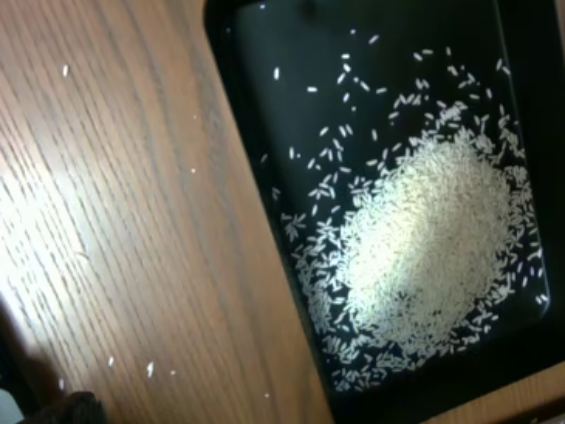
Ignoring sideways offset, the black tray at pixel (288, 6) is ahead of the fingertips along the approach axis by 9.3 in.
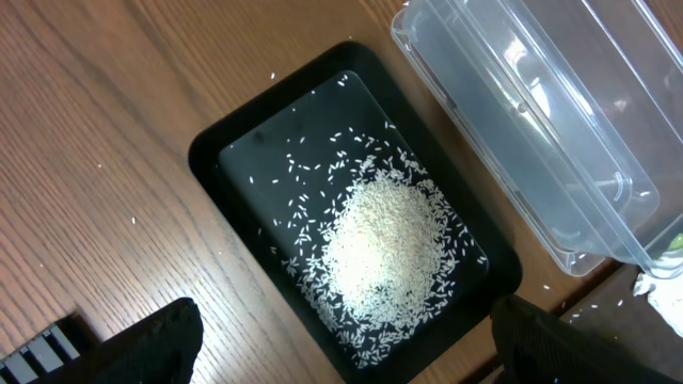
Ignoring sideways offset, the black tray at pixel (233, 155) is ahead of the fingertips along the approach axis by 9.1 in.
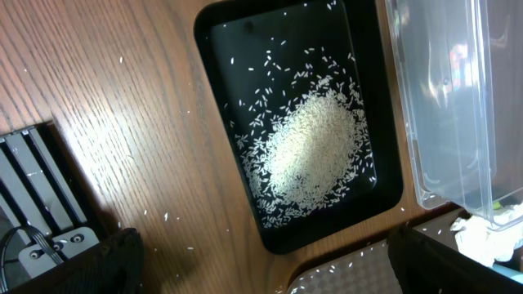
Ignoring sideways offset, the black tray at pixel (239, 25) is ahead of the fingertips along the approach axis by 9.3 in.
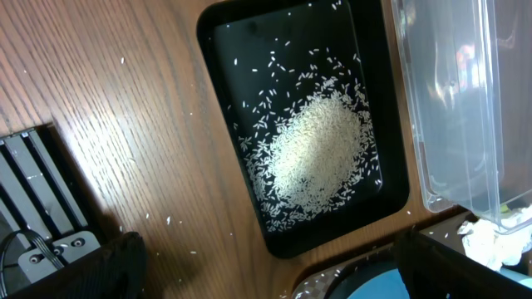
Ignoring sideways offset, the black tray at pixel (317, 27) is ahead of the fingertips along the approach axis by 10.1 in.
